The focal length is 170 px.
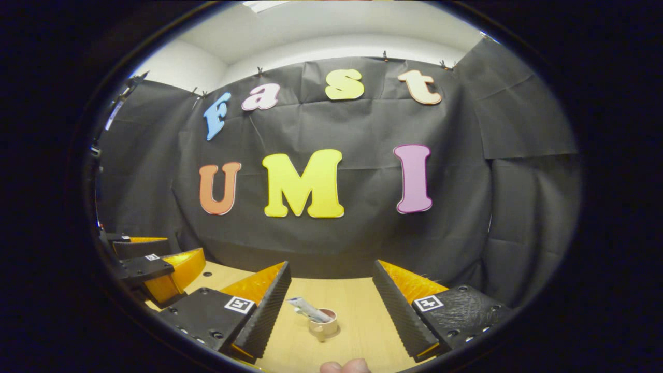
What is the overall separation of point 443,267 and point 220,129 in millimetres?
1434

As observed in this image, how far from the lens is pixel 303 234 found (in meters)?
0.65

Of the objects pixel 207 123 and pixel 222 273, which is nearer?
pixel 222 273

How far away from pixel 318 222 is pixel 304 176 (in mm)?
222

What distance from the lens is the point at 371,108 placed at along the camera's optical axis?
2.216 ft

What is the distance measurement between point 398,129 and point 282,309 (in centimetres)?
92.9

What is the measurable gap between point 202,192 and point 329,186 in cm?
69.4

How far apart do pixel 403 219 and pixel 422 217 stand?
0.09 m

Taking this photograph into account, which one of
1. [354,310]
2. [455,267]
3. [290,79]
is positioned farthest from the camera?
[290,79]

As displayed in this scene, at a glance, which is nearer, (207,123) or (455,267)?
(455,267)

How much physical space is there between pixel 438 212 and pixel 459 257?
1.020 ft

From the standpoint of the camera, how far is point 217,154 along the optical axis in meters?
0.72

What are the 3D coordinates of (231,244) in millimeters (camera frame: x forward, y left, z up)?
(655, 490, -288)

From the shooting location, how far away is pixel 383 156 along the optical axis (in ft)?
2.11

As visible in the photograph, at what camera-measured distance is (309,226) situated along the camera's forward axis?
2.149 feet

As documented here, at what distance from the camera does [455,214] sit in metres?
0.58

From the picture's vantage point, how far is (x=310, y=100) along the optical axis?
70.0 cm

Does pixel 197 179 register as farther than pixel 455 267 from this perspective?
Yes

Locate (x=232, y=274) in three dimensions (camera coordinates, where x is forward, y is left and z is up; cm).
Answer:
(59.2, 48.2, -45.0)

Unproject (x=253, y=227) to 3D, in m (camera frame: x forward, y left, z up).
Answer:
(0.669, 0.355, -0.181)

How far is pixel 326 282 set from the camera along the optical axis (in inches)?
24.40

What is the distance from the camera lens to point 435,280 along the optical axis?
1.930 feet

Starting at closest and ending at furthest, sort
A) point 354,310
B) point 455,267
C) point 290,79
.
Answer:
point 354,310
point 455,267
point 290,79
